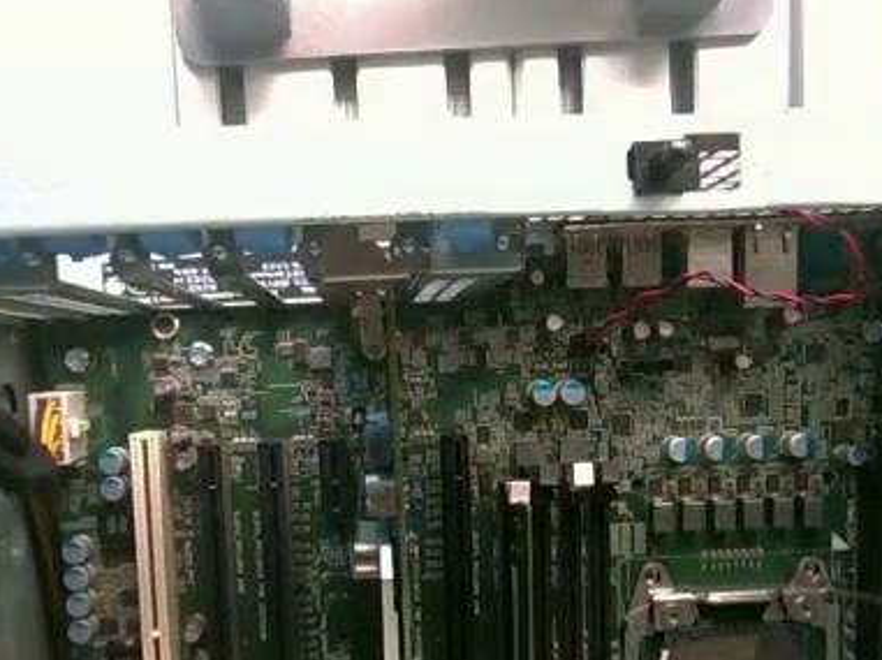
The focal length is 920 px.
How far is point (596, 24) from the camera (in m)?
0.32
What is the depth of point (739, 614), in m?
0.31
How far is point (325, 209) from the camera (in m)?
0.16
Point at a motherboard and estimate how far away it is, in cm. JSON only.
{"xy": [526, 529], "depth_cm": 28.6}
